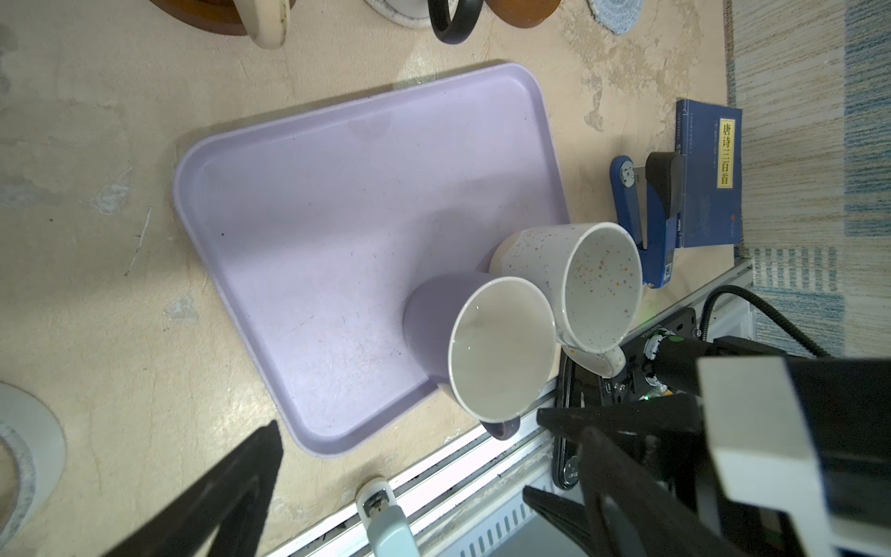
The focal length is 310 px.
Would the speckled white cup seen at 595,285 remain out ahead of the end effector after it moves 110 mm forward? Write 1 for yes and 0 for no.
1
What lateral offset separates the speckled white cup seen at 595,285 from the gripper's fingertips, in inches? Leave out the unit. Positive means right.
+6
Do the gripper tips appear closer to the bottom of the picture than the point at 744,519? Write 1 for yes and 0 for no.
0
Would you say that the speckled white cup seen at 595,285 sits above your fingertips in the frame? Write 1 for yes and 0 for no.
1
